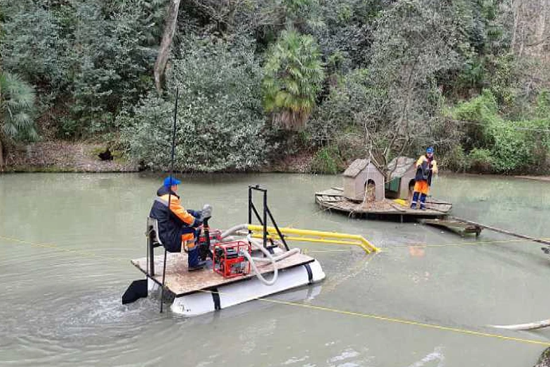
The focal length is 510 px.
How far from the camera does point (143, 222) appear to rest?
36.6ft

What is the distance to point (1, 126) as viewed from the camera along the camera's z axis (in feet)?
55.3

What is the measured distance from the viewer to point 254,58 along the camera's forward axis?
20.8 meters

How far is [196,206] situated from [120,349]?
7.50m

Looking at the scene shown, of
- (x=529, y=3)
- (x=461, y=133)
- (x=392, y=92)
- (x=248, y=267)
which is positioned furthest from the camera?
(x=529, y=3)

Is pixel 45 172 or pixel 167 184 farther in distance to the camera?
pixel 45 172

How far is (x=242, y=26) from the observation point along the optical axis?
2171 centimetres

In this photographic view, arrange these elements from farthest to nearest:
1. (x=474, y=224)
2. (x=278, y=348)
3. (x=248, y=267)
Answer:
(x=474, y=224), (x=248, y=267), (x=278, y=348)

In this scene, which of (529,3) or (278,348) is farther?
(529,3)

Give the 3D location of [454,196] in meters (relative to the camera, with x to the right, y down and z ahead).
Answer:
(5.53, 0.39, 15.52)

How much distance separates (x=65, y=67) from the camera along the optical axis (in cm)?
2051

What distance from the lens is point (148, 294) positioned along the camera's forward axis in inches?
265

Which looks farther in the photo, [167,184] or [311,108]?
[311,108]

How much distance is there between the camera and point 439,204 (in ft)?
40.9

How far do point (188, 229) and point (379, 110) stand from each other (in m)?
12.9

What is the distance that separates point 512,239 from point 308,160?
10944mm

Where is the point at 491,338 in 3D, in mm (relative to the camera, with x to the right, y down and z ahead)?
(2535, 1816, 5905)

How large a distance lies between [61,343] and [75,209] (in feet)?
23.6

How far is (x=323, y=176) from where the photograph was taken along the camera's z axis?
19.3 m

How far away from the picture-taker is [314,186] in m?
16.7

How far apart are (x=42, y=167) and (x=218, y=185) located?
6627 mm

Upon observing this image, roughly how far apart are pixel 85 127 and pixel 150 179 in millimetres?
5174

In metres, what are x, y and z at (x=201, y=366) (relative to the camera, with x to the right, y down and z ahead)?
(-0.75, 1.87, 5.17)
